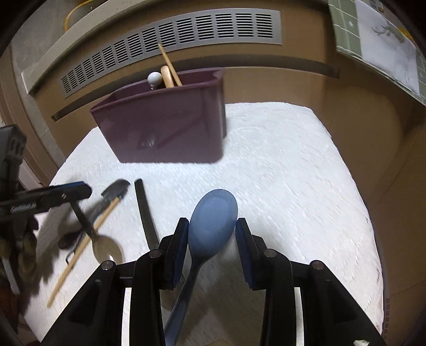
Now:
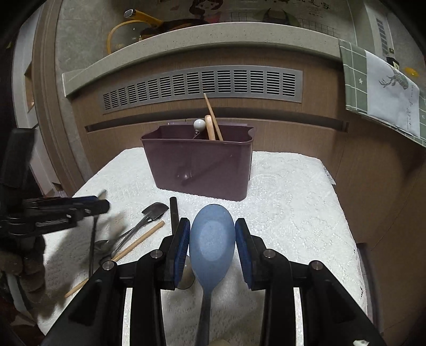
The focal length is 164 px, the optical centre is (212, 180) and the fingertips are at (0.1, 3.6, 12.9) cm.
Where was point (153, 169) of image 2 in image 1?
[111, 142]
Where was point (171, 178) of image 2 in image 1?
[133, 149]
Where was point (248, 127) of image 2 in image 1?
[213, 70]
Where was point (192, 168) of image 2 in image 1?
[154, 132]
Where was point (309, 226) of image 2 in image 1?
[309, 189]
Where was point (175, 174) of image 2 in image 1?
[137, 144]
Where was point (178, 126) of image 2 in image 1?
[133, 87]
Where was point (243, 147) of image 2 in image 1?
[206, 90]
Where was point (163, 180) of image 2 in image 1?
[124, 153]
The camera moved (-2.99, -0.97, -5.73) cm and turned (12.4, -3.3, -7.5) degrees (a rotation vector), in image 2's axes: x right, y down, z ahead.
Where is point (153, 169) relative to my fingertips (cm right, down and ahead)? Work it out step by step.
In image 1: (111, 142)
Lens distortion: too large to triangulate
Depth by eye ≈ 28.5 cm
Right of the camera ≈ -10.7 cm
Down from the camera ≈ -2.0 cm
From the fingertips = (right, down, depth) − fingertips = (-10.7, -2.0, 28.5) − (0.1, 3.6, 12.9) = (-10.8, -5.6, 15.6) cm
Between the fingers? no
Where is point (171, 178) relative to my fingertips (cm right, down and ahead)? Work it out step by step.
In image 1: (133, 149)
Lens distortion: too large to triangulate
Depth by eye ≈ 28.3 cm
Right of the camera = (x − centre x) × depth ÷ focal length = (171 − 212) × 28.3 ÷ 164 = -7.1 cm
Down from the camera = (y − centre y) × depth ÷ focal length = (178 − 180) × 28.3 ÷ 164 = -0.3 cm
From the fingertips = (right, down, depth) − fingertips = (-7.1, -0.3, 28.3) − (0.1, 3.6, 12.9) = (-7.2, -3.9, 15.4) cm
Between the fingers? no
